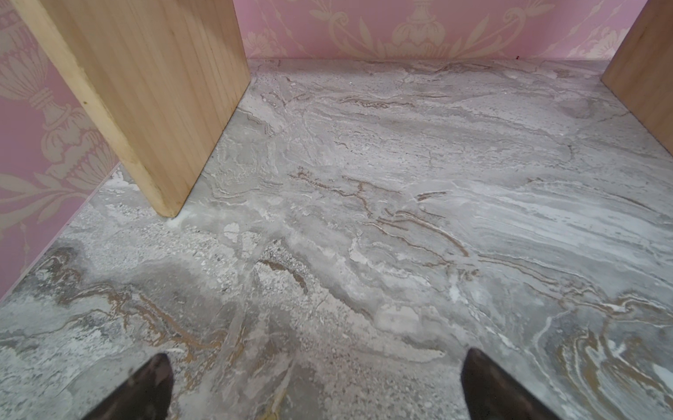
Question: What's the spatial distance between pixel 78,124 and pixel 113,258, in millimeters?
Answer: Best guess: 175 mm.

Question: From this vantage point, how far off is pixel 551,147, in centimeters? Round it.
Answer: Close to 25 cm.

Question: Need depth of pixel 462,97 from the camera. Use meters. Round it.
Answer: Maybe 0.31 m.

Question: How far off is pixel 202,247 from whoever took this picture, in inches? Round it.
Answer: It's 8 in away.

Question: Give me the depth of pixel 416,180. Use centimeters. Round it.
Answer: Estimated at 24 cm.

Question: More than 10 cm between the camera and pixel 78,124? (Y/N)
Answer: Y

